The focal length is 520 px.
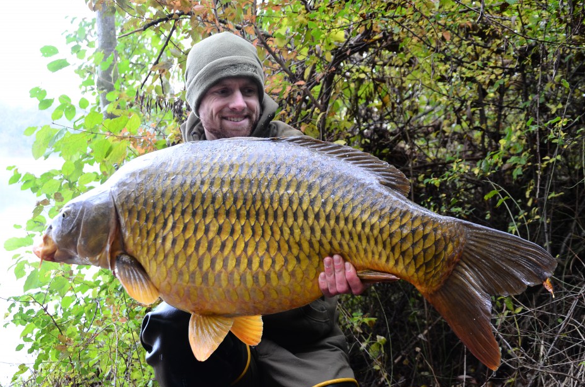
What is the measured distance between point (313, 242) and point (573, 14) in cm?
131

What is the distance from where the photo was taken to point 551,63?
1.99 metres

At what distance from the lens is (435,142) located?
2.42 meters

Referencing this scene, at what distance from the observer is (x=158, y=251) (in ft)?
3.44

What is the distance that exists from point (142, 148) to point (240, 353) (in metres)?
1.09

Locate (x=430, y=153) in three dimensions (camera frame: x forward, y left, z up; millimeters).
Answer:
(2436, -639, 186)

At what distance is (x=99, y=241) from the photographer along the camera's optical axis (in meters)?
1.08

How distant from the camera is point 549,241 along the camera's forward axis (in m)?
1.93

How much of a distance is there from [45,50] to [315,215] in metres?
1.71

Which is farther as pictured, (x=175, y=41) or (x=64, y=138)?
(x=175, y=41)

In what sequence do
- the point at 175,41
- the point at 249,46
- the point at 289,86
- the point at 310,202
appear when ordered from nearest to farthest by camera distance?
the point at 310,202
the point at 249,46
the point at 289,86
the point at 175,41

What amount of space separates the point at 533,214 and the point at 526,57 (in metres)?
0.62

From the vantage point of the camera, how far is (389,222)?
3.25 ft

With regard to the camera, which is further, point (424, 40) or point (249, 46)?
point (424, 40)

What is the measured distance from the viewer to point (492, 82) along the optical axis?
2.19 metres

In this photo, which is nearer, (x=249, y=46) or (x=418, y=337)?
(x=249, y=46)

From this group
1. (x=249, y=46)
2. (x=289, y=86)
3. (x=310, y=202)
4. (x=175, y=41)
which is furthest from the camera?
(x=175, y=41)

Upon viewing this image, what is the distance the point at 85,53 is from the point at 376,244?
1989mm

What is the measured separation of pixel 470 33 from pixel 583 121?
0.56 meters

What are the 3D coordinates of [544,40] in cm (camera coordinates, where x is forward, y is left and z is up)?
(178, -85, 52)

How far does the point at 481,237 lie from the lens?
984 millimetres

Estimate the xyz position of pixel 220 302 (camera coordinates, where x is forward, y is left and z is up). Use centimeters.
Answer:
(105, 14, -22)

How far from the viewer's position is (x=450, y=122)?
7.61ft
